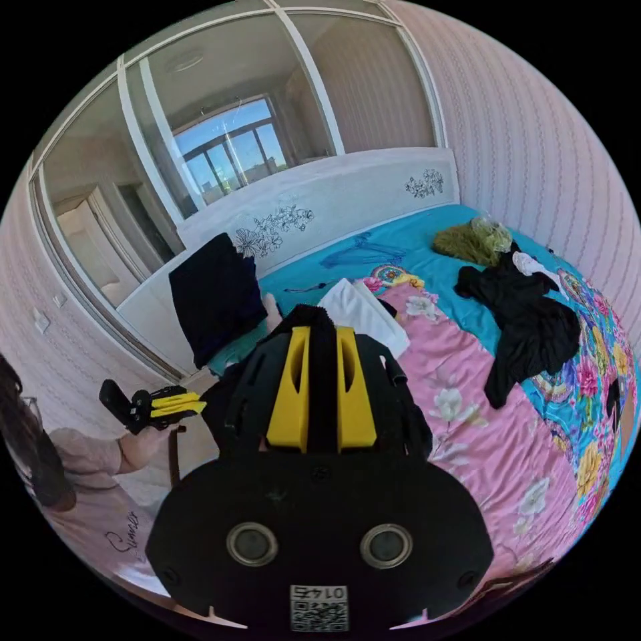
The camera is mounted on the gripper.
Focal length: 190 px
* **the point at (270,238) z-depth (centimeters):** 84.6
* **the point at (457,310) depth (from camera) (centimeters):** 53.7
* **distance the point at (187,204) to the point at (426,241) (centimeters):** 123.5
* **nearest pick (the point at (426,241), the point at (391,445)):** point at (391,445)
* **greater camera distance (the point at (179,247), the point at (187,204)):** point at (179,247)
